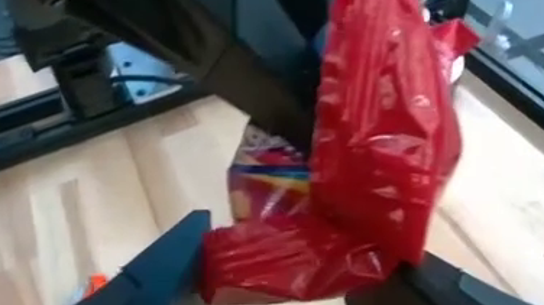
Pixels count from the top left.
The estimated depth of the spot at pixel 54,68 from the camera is 409 mm.
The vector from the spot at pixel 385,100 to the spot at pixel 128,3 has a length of 55 mm.
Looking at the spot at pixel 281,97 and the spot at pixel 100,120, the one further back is the spot at pixel 100,120.
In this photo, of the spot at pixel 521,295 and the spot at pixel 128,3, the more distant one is the spot at pixel 521,295.
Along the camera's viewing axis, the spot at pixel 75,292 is 345 mm out.
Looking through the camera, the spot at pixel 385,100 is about 76 mm away.
